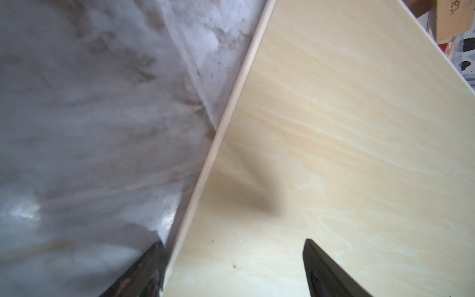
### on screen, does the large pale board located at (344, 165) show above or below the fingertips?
above

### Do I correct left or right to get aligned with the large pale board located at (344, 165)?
right

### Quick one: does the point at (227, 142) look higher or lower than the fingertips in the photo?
higher

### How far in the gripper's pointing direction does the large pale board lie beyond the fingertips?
around 5.1 centimeters

